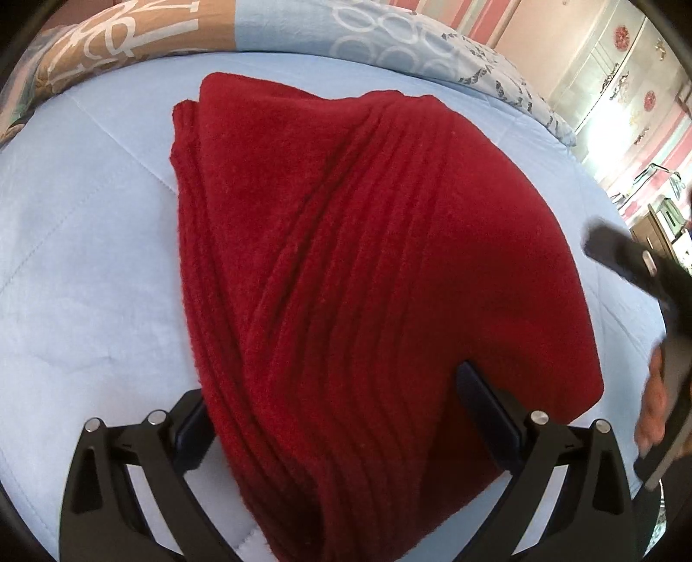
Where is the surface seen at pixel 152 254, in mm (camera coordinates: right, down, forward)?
(-118, -17, 130)

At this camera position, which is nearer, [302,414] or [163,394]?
[302,414]

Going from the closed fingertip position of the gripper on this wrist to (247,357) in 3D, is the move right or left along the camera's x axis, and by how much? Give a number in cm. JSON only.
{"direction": "left", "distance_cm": 3.0}

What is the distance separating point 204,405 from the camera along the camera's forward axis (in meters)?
0.070

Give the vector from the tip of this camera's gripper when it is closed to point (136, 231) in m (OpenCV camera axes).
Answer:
(-0.138, -0.069, 0.003)

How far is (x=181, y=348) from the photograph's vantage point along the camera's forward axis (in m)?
0.112

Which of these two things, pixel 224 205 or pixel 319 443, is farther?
pixel 224 205

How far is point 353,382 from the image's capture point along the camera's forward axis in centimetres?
8.0

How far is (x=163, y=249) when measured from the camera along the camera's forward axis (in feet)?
0.439

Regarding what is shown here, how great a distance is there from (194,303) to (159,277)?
2.82 inches

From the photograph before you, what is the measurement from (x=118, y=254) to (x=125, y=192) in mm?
62

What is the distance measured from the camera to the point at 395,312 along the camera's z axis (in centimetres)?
9.0

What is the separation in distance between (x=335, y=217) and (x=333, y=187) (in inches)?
0.55

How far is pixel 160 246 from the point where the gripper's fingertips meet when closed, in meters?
0.128

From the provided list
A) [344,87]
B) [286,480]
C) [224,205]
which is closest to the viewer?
[286,480]

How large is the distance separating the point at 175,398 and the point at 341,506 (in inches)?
3.50

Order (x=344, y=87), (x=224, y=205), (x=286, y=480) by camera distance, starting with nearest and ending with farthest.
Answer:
(x=286, y=480) → (x=224, y=205) → (x=344, y=87)

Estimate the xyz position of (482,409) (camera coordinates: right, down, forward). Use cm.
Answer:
(4.5, 4.1, 7.2)

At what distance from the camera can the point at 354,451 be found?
7.0 cm

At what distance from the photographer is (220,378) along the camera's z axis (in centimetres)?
7.3

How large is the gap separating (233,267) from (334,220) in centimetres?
3.8

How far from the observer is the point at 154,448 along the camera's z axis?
45mm

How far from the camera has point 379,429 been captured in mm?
76

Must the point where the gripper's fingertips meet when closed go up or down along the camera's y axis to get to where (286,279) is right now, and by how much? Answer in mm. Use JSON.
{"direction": "up", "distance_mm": 36}

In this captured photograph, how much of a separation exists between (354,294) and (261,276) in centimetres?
3.0

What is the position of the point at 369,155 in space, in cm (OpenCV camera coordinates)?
(1.0, -5.6, 10.7)
